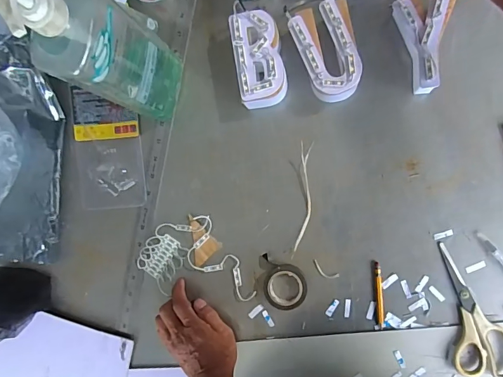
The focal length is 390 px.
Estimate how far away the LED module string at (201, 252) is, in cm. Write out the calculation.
Edges: (137, 261), (240, 261)
True span parallel to the image plane ≈ 14.8 cm
Span in the image = 240 - 137 = 103 px
Distance from the camera = focal length × true span / span in the image = 390 × 14.8 / 103 = 56.0 cm
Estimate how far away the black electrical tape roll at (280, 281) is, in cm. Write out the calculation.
Edges: (262, 254), (296, 308)
True span parallel to the image plane ≈ 8.9 cm
Span in the image = √((296 - 262)² + (308 - 254)²) = 64 px
Distance from the camera = focal length × true span / span in the image = 390 × 8.9 / 64 = 54.2 cm
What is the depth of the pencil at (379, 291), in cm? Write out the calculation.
Edges: (376, 261), (381, 329)
True span parallel to the image plane ≈ 9.3 cm
Span in the image = √((381 - 376)² + (329 - 261)²) = 68 px
Distance from the camera = focal length × true span / span in the image = 390 × 9.3 / 68 = 53.3 cm
